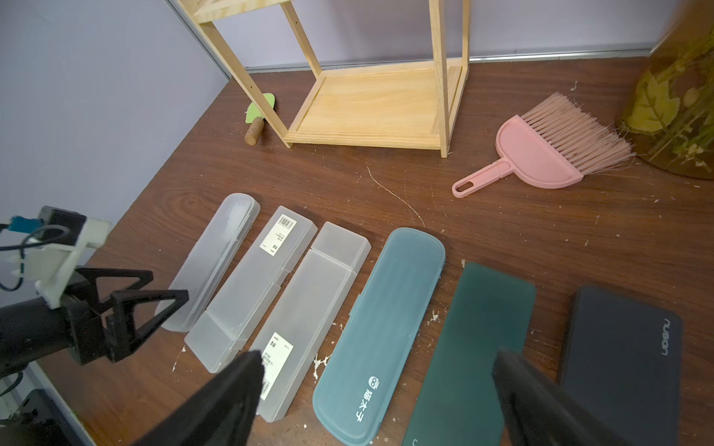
Does the green case near (x=482, y=328) appear on the left or right relative to the tool tip?
Answer:
right
Estimate how much forward motion is left before the fingertips draw level with the green case near (x=482, y=328).
Answer:
approximately 11.5 cm
